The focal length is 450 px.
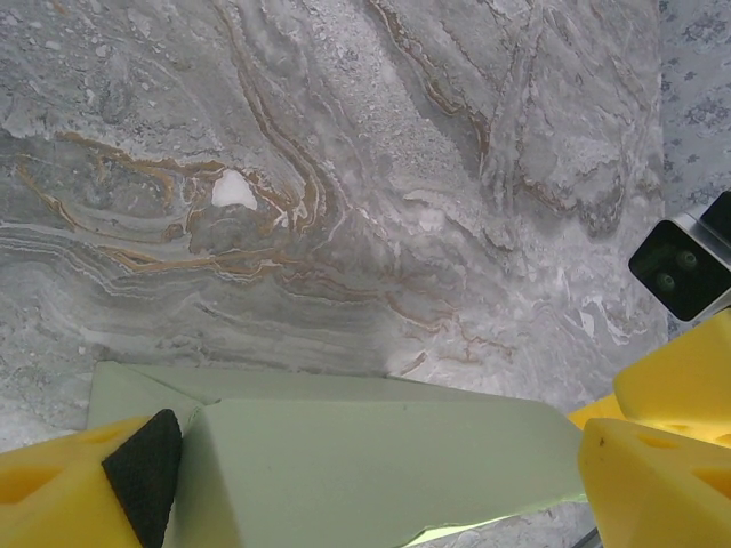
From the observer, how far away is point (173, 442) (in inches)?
3.58

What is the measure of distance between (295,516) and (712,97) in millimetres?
736

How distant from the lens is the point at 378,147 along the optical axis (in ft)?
0.863

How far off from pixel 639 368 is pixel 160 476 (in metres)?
0.139

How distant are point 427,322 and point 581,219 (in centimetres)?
23.2

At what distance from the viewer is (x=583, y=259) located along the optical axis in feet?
1.397

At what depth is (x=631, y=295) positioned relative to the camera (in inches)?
19.67

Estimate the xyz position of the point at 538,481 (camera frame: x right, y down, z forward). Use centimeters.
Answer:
(5.1, 6.3, 13.5)

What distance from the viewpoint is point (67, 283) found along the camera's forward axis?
164 mm

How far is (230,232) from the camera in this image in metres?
0.204

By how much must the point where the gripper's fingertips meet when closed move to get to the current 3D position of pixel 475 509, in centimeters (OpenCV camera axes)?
(2.5, 2.4, 1.8)

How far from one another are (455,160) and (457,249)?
0.201 feet

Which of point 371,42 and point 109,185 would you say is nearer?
point 109,185

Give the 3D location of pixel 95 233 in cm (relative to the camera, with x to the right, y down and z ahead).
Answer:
(-10.6, -1.6, 17.0)

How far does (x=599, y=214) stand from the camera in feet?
1.481

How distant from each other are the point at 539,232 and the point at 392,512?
325mm

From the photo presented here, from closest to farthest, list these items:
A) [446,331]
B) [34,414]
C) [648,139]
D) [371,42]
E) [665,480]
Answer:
[665,480]
[34,414]
[371,42]
[446,331]
[648,139]

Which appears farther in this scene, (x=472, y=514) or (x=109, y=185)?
(x=109, y=185)

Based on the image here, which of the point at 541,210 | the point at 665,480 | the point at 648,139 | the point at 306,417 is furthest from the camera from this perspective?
the point at 648,139

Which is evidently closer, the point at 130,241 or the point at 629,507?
the point at 629,507

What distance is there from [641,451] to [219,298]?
0.561ft

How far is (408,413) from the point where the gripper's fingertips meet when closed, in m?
0.037

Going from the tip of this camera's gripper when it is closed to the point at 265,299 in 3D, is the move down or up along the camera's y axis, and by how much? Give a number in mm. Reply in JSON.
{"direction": "up", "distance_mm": 23}

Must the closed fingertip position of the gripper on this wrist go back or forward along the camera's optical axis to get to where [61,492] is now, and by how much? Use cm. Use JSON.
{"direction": "back", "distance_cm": 3.1}

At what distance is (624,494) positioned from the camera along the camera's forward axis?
0.253ft

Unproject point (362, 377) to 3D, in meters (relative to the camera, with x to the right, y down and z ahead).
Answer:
(-0.005, 0.057, 0.251)

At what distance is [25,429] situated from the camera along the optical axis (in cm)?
15.5
